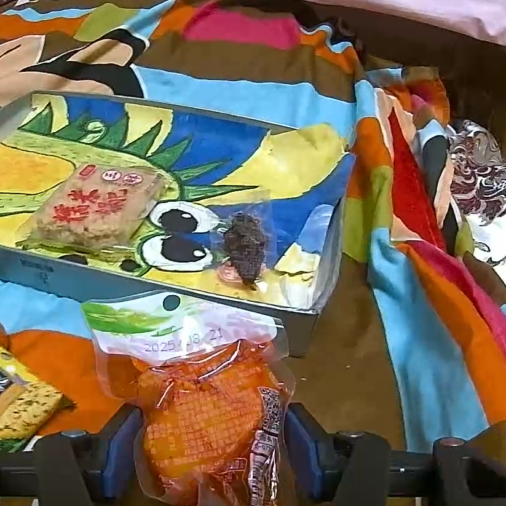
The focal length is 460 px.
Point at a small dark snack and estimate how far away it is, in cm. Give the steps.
Position in the image: (243, 236)
Endpoints: (224, 245), (264, 253)
Size in the image = √((264 − 224)² + (253 − 245)²) = 41 px
True size ≈ 2.9 cm
Distance from the camera = focal length × true size / size in the image = 460 × 2.9 / 41 = 32.5 cm
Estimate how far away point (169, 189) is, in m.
0.38
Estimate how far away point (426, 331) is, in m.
0.23
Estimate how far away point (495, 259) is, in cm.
30.3
